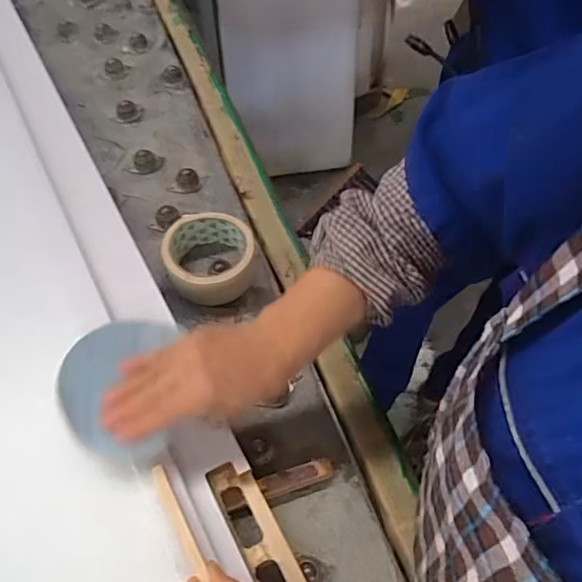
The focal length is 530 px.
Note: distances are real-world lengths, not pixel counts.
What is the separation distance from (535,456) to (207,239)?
0.421 metres

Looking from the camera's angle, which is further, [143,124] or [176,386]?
[143,124]

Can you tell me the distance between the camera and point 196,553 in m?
0.345

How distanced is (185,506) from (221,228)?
0.296 meters

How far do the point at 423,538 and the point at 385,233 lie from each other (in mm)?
198

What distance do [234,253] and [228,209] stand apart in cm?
6.9

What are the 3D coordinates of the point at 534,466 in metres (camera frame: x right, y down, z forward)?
(0.103, 0.075, 0.228)

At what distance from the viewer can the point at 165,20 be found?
2.709 feet

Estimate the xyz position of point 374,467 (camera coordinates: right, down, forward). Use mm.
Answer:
(72, 157, 461)

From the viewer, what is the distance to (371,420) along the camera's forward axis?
1.587 feet

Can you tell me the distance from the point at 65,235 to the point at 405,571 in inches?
17.54

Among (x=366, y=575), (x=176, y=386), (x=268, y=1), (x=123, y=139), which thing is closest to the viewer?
(x=176, y=386)

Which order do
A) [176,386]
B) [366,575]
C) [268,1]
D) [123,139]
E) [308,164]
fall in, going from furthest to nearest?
[308,164], [268,1], [123,139], [366,575], [176,386]

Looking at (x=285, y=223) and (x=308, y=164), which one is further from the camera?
(x=308, y=164)

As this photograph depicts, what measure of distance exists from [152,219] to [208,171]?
0.095 m

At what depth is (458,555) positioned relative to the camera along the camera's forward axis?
25.1 centimetres

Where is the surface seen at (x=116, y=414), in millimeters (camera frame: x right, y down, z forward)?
(-131, 93, 380)

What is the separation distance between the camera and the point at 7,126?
627mm

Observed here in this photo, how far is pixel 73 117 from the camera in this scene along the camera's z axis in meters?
0.671

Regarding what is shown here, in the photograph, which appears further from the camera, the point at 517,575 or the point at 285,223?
the point at 285,223

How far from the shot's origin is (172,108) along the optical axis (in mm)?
702

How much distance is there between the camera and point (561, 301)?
0.805 ft

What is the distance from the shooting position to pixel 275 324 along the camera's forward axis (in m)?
0.391
